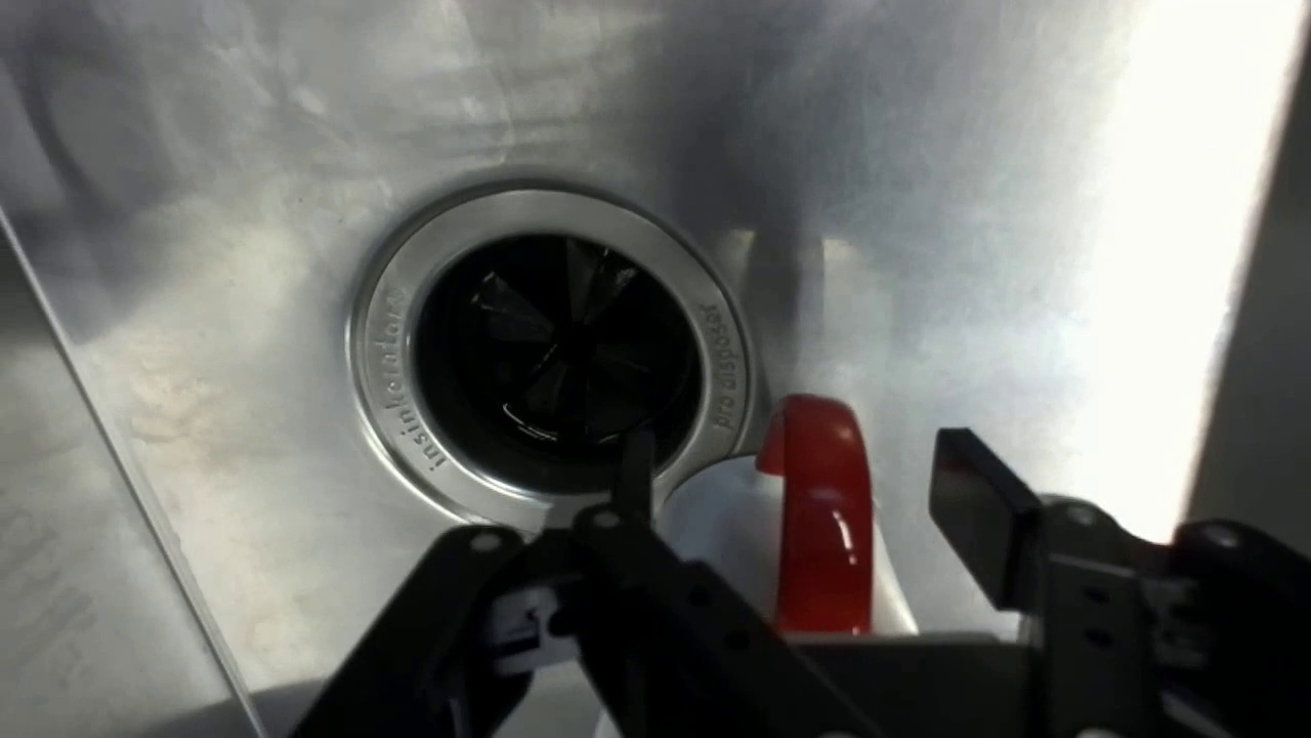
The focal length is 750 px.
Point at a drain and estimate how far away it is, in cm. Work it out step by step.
Location: (548, 336)
Edges: (362, 403), (728, 305)
Span in pixels = √((728 − 362)² + (403 − 305)²) = 379 px
True span ≈ 11.4 cm
Distance from the camera = focal length × true span / span in pixels = 750 × 11.4 / 379 = 22.6 cm
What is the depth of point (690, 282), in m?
0.204
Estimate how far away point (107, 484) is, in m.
0.230
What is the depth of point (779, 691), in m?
0.076
